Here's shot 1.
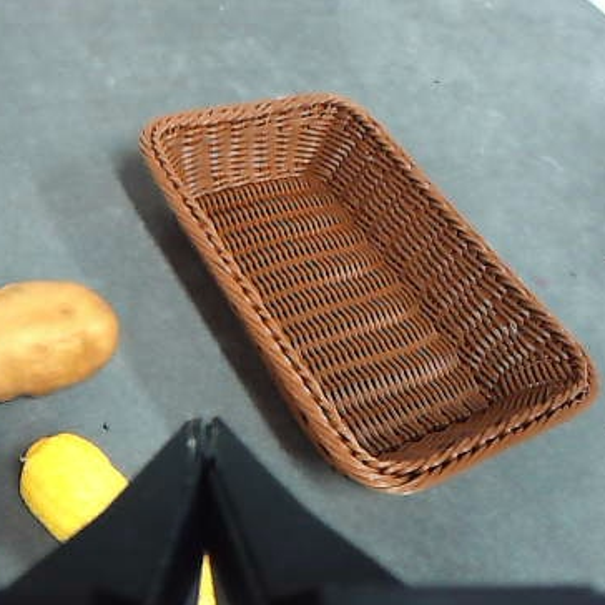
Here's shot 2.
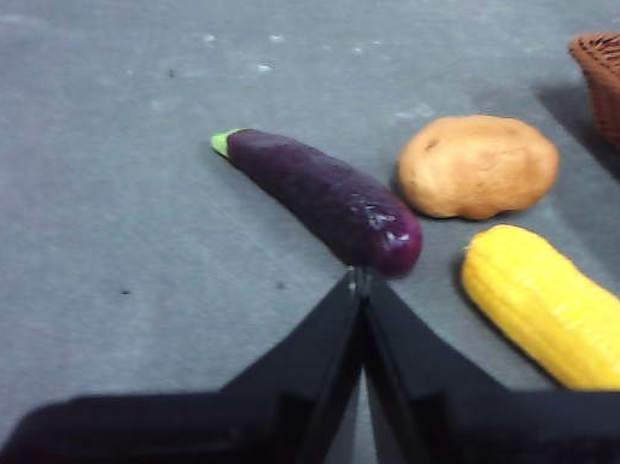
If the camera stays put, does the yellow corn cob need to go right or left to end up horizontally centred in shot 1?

right

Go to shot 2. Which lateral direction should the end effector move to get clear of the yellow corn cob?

left

